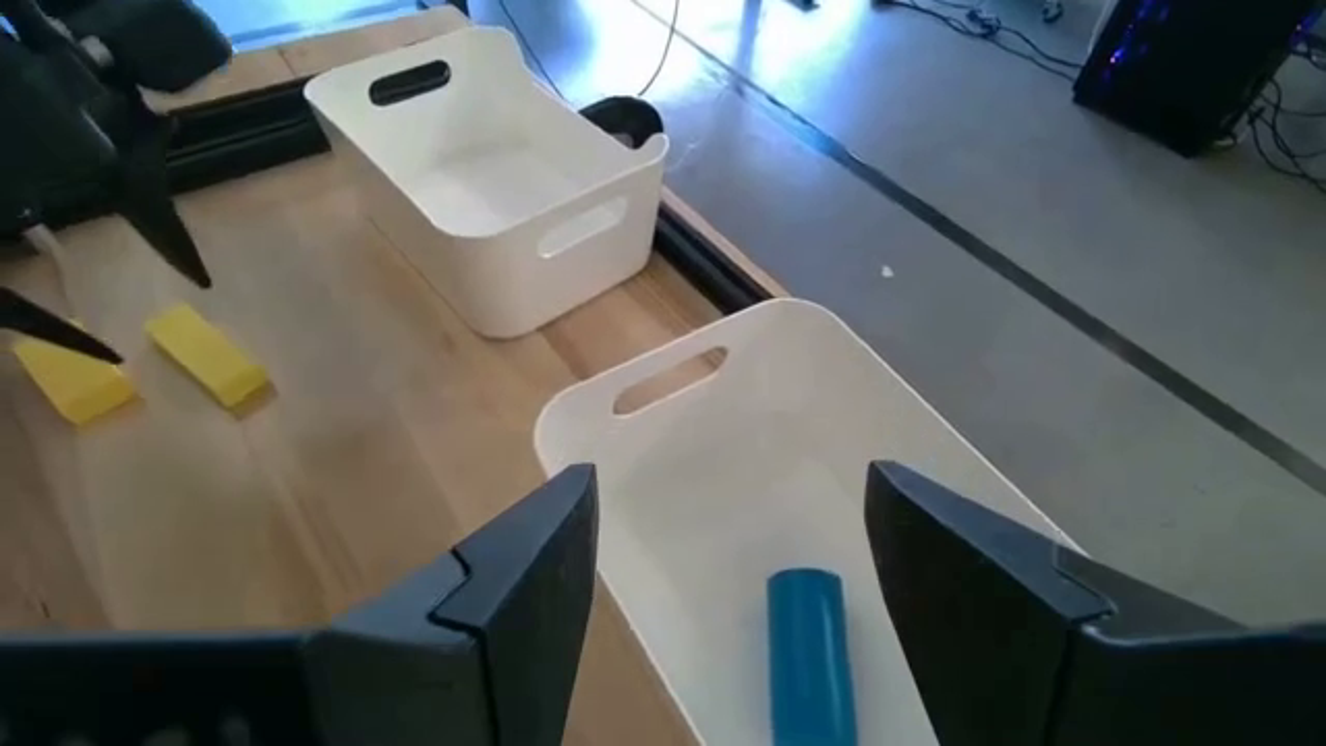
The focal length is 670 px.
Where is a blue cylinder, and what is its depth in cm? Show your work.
Pixel: (809, 618)
Edge pixels: (769, 659), (847, 655)
Size in the image = sqrt((847 - 769)^2 + (659 - 655)^2) = 78 px
Physical size: about 3.0 cm
Depth = focal length * physical size / size in the image = 670 * 3.0 / 78 = 25.8 cm
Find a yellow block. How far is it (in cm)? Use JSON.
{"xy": [191, 340], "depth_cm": 35.4}
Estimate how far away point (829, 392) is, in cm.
31.0
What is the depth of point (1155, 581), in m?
1.230
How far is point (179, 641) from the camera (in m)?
0.036
